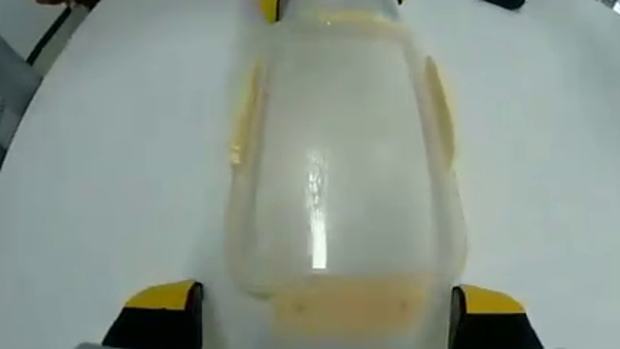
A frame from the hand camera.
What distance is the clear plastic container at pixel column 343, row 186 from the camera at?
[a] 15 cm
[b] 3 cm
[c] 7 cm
[a]
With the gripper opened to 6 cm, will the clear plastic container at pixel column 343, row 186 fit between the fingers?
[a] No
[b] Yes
[a]
